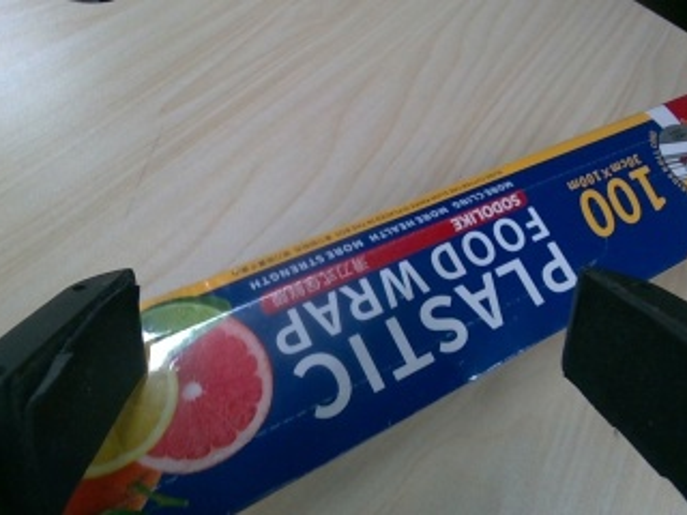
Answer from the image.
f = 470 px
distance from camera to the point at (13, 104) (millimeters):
173
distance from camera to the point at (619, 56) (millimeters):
276
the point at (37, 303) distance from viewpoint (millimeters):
145
